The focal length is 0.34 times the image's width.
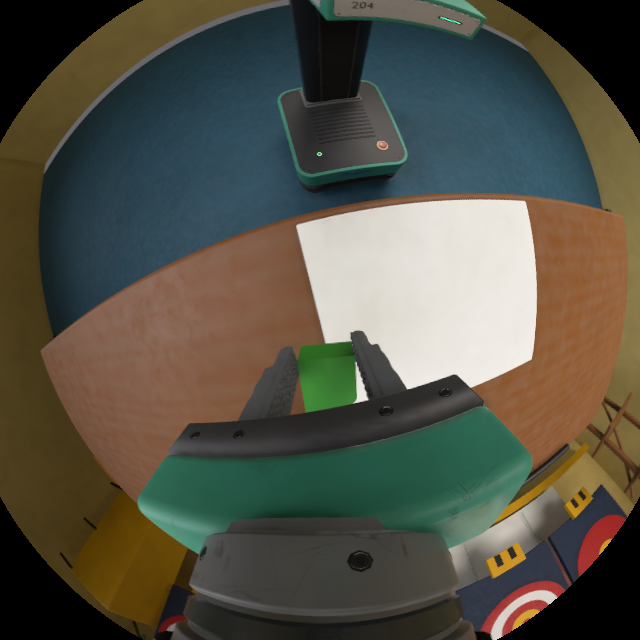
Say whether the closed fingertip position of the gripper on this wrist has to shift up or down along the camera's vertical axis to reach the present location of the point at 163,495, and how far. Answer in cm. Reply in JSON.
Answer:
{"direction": "down", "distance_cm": 2.4}

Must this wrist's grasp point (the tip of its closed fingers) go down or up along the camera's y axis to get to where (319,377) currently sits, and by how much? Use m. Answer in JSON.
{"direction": "down", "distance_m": 0.022}

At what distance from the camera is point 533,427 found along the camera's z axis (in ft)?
1.215

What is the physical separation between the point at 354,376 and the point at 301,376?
45 mm

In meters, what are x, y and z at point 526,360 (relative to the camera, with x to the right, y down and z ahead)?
(0.428, 0.084, 0.309)

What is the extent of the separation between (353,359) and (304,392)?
0.173 feet

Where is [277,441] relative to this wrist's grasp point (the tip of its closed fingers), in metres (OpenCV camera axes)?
(-0.017, 0.011, -0.123)

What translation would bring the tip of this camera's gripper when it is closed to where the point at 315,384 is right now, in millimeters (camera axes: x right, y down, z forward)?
(-7, 29, 1)

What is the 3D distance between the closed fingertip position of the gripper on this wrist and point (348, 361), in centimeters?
2.2

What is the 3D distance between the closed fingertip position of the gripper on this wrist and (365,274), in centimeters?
14.1

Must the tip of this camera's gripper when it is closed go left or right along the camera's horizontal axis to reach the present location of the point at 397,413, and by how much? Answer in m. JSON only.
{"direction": "right", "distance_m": 0.020}

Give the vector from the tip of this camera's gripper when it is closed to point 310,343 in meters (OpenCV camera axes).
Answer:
(-0.017, 0.007, 0.129)

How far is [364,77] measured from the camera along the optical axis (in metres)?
0.725

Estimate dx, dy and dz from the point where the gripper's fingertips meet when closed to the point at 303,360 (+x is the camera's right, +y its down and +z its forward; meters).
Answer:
(-0.017, 0.006, -0.004)

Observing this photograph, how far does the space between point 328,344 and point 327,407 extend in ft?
0.195

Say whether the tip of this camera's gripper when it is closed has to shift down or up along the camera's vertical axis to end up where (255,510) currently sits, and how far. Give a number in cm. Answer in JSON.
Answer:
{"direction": "down", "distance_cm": 1.6}

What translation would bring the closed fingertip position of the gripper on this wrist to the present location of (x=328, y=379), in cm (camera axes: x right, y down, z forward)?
(0.4, 2.4, 0.0)

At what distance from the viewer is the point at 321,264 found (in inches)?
10.97

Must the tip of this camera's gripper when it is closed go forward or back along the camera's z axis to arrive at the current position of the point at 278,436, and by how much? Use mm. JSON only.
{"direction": "back", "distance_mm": 121}

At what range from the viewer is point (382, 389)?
9.1 cm
